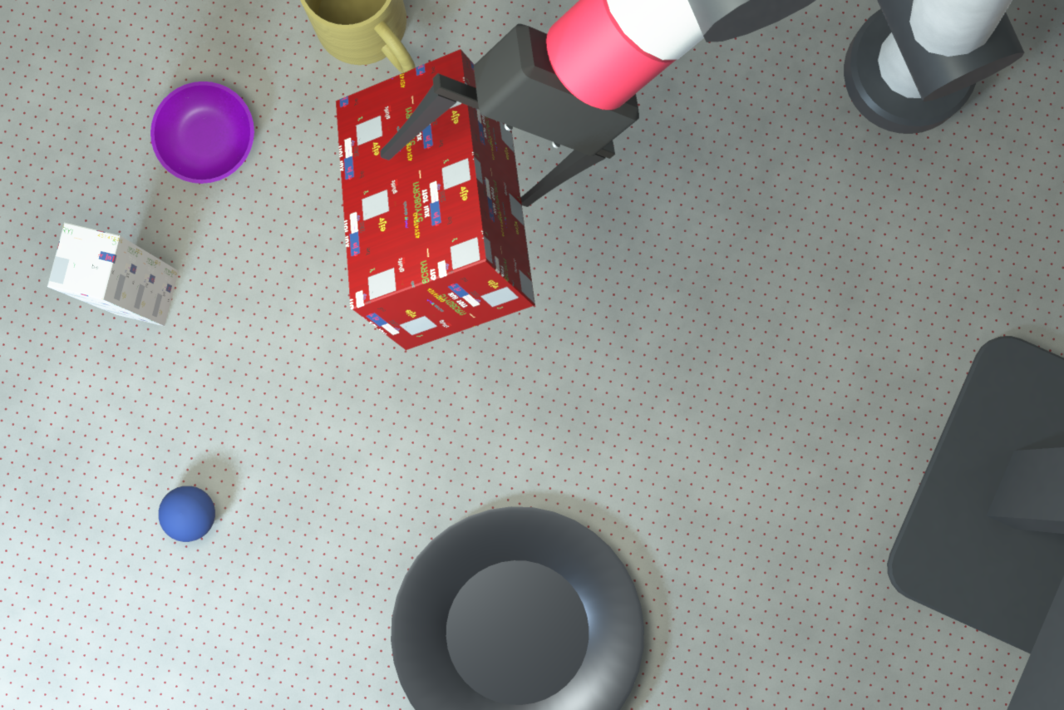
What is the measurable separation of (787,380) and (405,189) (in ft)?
1.42

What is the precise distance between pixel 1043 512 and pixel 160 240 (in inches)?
27.26

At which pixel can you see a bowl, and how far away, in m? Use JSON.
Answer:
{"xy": [202, 132], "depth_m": 1.258}

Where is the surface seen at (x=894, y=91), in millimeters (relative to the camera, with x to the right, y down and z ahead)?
(280, -203, 1230)

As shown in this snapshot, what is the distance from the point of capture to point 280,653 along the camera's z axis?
4.035 ft

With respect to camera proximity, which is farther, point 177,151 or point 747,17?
point 177,151

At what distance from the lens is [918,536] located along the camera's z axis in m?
1.23

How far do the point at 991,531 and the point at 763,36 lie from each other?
42.6 cm

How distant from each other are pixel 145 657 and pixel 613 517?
376 millimetres

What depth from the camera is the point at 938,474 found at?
1.23 meters

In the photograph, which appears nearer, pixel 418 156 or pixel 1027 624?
pixel 418 156

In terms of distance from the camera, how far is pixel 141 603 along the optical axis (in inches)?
48.54

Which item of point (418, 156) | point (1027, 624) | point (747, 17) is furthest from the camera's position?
point (1027, 624)

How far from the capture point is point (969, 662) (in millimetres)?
1230

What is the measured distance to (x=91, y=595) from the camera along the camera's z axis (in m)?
1.23

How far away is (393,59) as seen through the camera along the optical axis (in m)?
1.24

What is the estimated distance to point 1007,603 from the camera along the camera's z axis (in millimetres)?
1223

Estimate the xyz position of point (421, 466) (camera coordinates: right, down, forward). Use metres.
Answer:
(-0.086, 0.087, 1.241)
